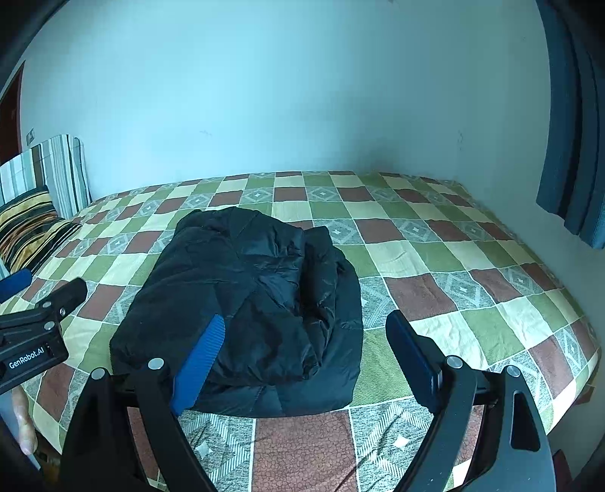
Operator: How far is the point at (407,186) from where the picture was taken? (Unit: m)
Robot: 0.761 m
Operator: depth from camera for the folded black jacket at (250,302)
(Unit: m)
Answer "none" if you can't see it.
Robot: 0.206 m
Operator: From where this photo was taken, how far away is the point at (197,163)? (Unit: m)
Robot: 0.836 m
